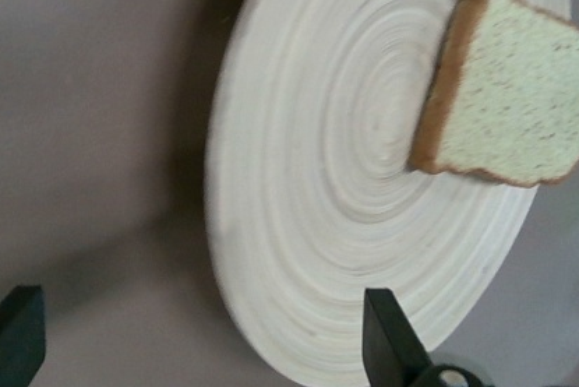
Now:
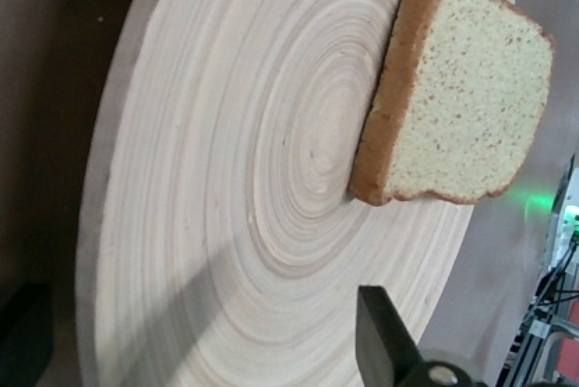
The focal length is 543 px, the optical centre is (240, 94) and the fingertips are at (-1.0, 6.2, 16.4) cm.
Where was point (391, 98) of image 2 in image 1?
[444, 89]
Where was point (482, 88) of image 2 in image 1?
[530, 86]
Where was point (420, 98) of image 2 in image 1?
[468, 90]
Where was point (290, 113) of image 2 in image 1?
[356, 93]
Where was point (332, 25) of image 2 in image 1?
[391, 29]
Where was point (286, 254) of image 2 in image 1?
[353, 202]
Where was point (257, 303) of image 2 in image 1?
[328, 231]
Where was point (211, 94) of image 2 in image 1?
[292, 68]
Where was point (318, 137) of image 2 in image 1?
[380, 115]
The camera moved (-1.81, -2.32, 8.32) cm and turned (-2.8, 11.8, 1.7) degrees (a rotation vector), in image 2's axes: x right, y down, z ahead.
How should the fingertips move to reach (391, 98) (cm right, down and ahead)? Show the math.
Match in image 1: (444, 89)
Lens distortion: small
Without the rotation = (444, 89) rotated by (2.8, -11.8, -1.7) degrees = (324, 59)
Shift in x = 324 - 391 = -67 px
Pixels from centre = 324 - 240 = 84 px
Depth = (focal length * move right - pixels from centre * move ahead) / shift = (543 * (-1.81) - 84 * 8.32) / (-67) = (-982.83 - 698.88) / (-67) = -1681.71 / (-67) = 25.1 cm
Right of the camera = (x - centre x) * depth / focal length = (391 - 240) * 25.1 / 543 = 7.0 cm
Down from the camera = (y - centre y) * depth / focal length = (98 - 94) * 25.1 / 543 = 0.2 cm
From the fingertips = (right, down, depth) - fingertips = (7.0, 0.2, 25.1) - (-1.0, 6.2, 16.4) = (8.0, -6.0, 8.7) cm
Between the fingers? no
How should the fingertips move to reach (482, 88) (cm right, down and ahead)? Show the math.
Match in image 1: (530, 86)
Lens distortion: small
Without the rotation = (530, 86) rotated by (2.8, -11.8, -1.7) degrees = (399, 55)
Shift in x = 399 - 482 = -83 px
Pixels from centre = 399 - 240 = 159 px
Depth = (focal length * move right - pixels from centre * move ahead) / shift = (543 * (-1.81) - 159 * 8.32) / (-83) = (-982.83 - 1322.88) / (-83) = -2305.71 / (-83) = 27.8 cm
Right of the camera = (x - centre x) * depth / focal length = (482 - 240) * 27.8 / 543 = 12.4 cm
Down from the camera = (y - centre y) * depth / focal length = (88 - 94) * 27.8 / 543 = -0.3 cm
From the fingertips = (right, down, depth) - fingertips = (12.4, -0.3, 27.8) - (-1.0, 6.2, 16.4) = (13.4, -6.5, 11.4) cm
Between the fingers? no
